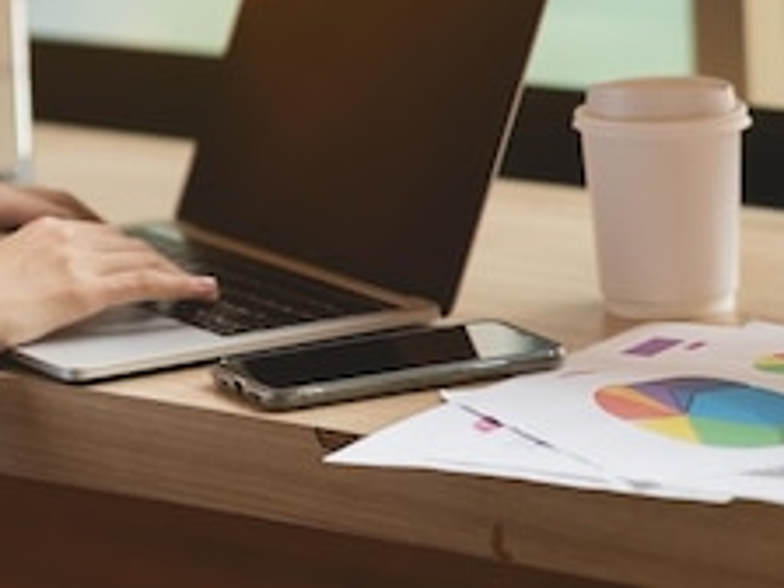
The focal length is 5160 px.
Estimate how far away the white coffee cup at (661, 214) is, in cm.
261.2
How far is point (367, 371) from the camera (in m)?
2.513
